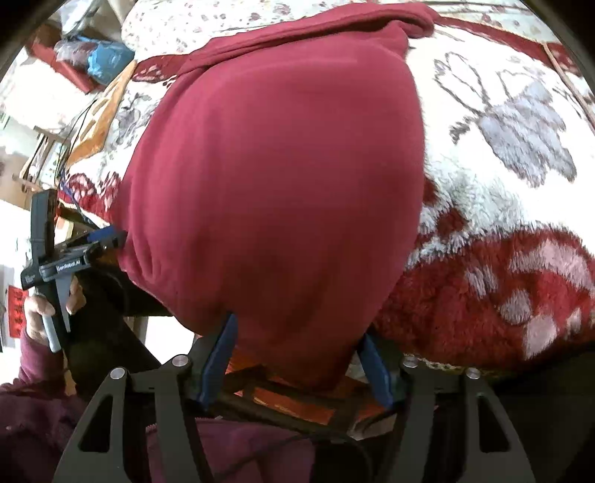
* **camera-nearest of the point at column 285, row 370 and the point at column 473, row 180:** The point at column 473, row 180.
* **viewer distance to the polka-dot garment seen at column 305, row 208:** Can't see any polka-dot garment.
* **camera-to-point at column 295, row 277 distance:** 12.0 centimeters.
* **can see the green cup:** 0.
